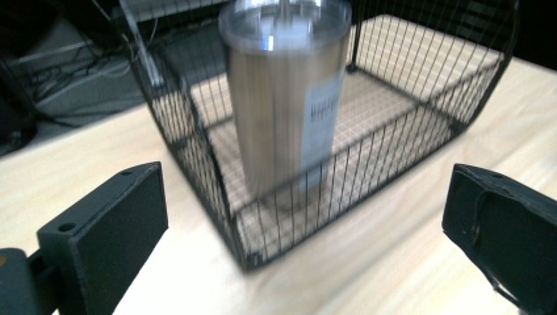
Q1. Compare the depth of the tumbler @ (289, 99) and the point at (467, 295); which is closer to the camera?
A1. tumbler @ (289, 99)

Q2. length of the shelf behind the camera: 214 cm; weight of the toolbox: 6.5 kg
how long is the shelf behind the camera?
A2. the shelf behind the camera is 214 cm long.

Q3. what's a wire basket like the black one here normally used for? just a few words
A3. holding or storing things

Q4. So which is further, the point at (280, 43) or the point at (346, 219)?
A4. point at (346, 219)

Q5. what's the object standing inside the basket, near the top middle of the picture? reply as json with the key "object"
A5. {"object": "metal tumbler"}

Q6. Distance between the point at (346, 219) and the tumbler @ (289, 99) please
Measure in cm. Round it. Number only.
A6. 15

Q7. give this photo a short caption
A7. metal tumbler in a wire basket

